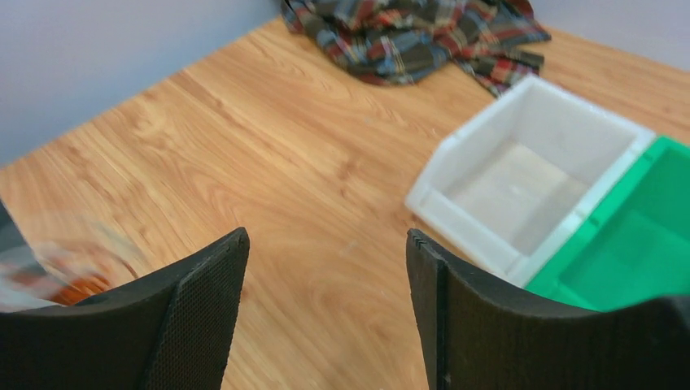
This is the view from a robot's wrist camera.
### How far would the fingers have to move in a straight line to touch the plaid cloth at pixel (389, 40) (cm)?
41.9 centimetres

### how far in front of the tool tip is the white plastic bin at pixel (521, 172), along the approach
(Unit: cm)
17.7 centimetres

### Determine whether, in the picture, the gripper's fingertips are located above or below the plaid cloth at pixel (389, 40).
Below

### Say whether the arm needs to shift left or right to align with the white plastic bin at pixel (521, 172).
Right

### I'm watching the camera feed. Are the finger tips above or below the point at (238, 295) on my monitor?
Above

